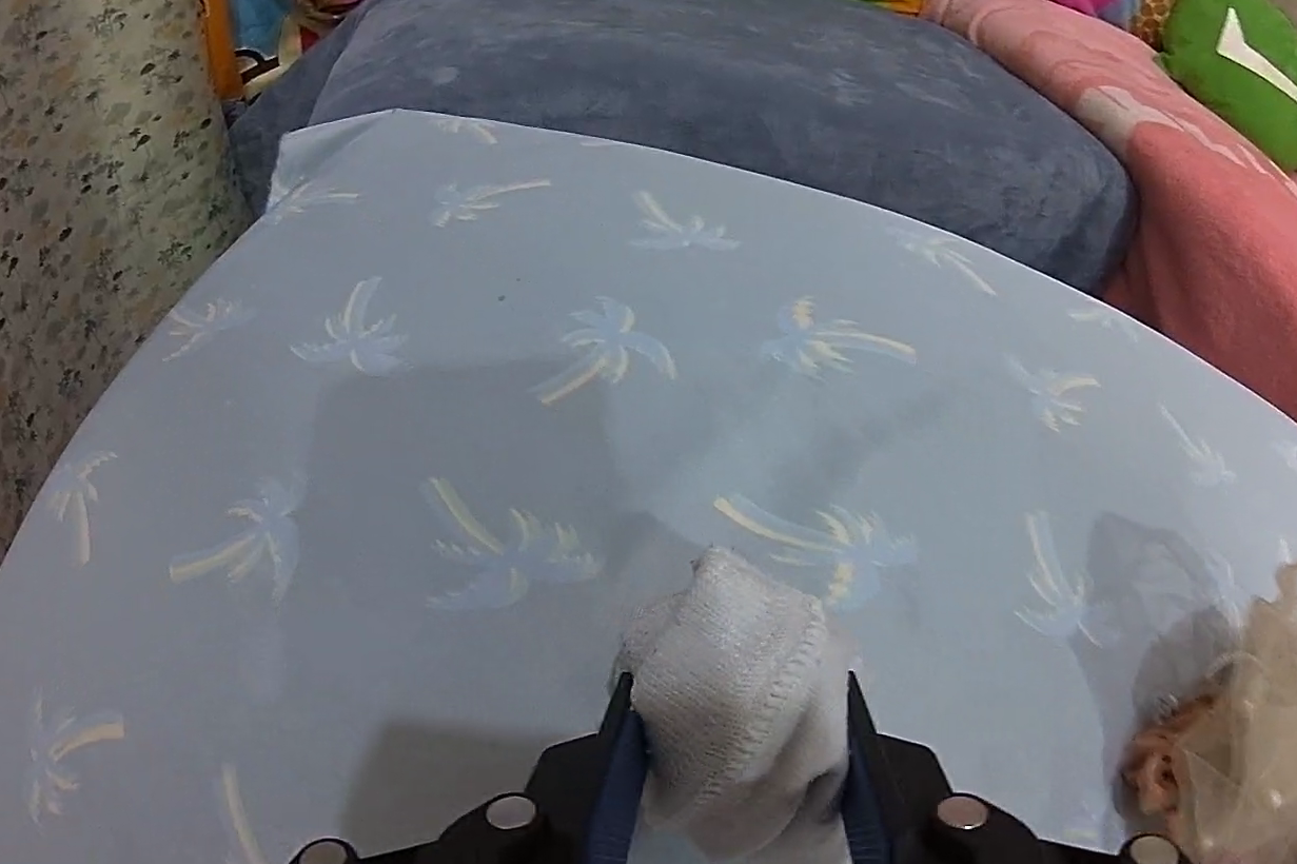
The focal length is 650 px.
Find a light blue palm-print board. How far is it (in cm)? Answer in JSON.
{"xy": [411, 427], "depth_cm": 17.4}
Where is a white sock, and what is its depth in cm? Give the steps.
Position in the image: (727, 678)
Edges: (636, 711), (846, 710)
Span in the image = √((846 - 636)² + (711 - 710)²) = 210 px
True span ≈ 3.4 cm
Distance = focal length × true span / span in the image = 650 × 3.4 / 210 = 10.5 cm
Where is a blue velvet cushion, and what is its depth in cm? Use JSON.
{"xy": [727, 99], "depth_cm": 35.3}
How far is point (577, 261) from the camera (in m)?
0.223
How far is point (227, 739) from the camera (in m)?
0.117
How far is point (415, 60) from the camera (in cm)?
30.6
